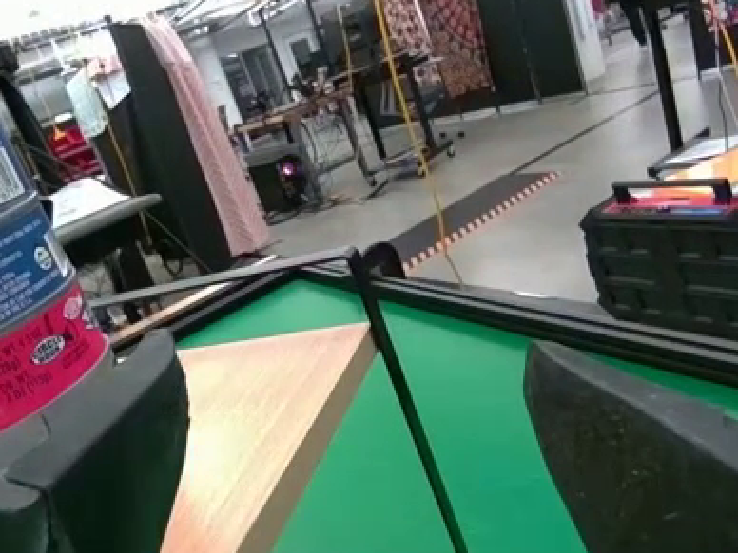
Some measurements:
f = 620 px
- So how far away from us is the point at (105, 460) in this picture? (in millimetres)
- around 71 millimeters
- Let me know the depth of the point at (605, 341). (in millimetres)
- around 438 millimeters
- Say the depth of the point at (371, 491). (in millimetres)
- around 375 millimeters
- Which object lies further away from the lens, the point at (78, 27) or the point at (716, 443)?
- the point at (78, 27)
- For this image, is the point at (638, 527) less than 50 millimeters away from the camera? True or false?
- false
